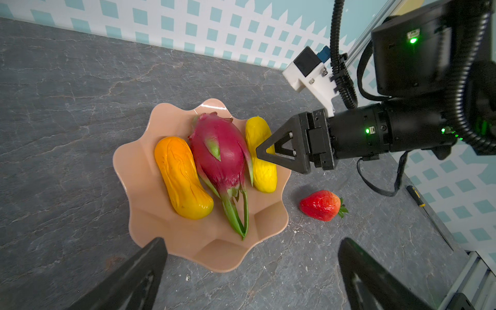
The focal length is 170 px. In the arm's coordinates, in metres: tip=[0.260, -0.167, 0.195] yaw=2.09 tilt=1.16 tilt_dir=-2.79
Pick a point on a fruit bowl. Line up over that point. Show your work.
Fruit bowl: pixel (204, 240)
Spot straight below the gripper: (196, 277)
Gap right in the picture ≈ -0.002 m
Gap up in the picture ≈ 0.035 m
Picture right, in the arm's axes = (cos(yaw), sin(yaw)) = (cos(2.09), sin(2.09)) = (-0.496, 0.868)
Picture up, in the arm's axes = (-sin(yaw), cos(yaw)) = (-0.868, -0.496)
Move = gap right · picture right + gap up · picture up = -0.002 · (-0.496, 0.868) + 0.035 · (-0.868, -0.496) = (-0.029, -0.019) m
Target = tip + move = (0.260, -0.167) + (-0.029, -0.019) = (0.231, -0.186) m
Distance to move = √((-0.029)² + (-0.019)²) = 0.035 m
Already lined up (within 0.02 m)? 0.035 ≥ 0.02, so no
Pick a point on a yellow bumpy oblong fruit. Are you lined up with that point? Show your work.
Yellow bumpy oblong fruit: pixel (192, 201)
Spot straight below the gripper: (196, 277)
Gap right in the picture ≈ -0.028 m
Gap up in the picture ≈ 0.075 m
Picture right, in the arm's axes = (cos(yaw), sin(yaw)) = (cos(2.09), sin(2.09)) = (-0.496, 0.868)
Picture up, in the arm's axes = (-sin(yaw), cos(yaw)) = (-0.868, -0.496)
Move = gap right · picture right + gap up · picture up = -0.028 · (-0.496, 0.868) + 0.075 · (-0.868, -0.496) = (-0.051, -0.062) m
Target = tip + move = (0.260, -0.167) + (-0.051, -0.062) = (0.209, -0.229) m
Distance to move = √((-0.051)² + (-0.062)²) = 0.080 m
Lined up (within 0.02 m)? 0.080 ≥ 0.02, so no
